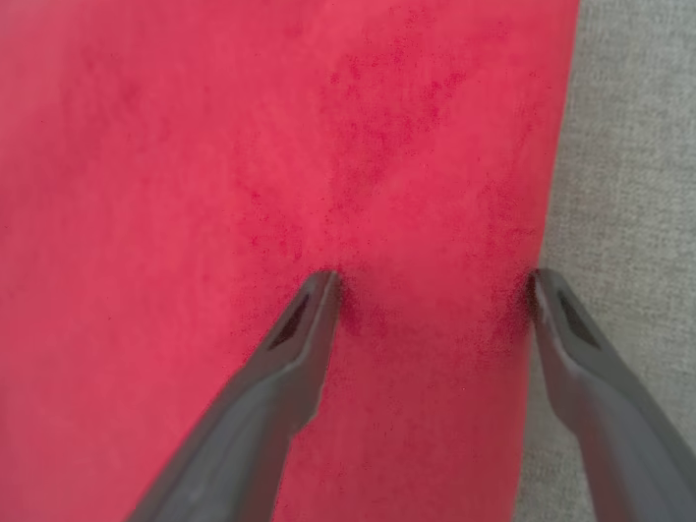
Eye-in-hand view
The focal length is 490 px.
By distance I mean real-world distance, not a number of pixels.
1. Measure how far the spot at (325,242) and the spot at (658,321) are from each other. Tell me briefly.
Roughly 7.5 cm in a straight line.
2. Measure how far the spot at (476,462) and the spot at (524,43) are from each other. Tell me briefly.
Roughly 8.9 cm in a straight line.
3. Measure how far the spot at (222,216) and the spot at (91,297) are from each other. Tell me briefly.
Roughly 4.0 cm in a straight line.
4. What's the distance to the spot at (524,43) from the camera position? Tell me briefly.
Around 9.2 cm.
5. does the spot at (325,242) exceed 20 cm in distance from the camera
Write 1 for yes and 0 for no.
0
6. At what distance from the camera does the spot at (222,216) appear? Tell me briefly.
It's roughly 12.0 cm from the lens.
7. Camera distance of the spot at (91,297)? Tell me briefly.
About 13.2 cm from the camera.
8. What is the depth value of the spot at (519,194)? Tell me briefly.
The camera is 9.4 cm from the spot at (519,194).
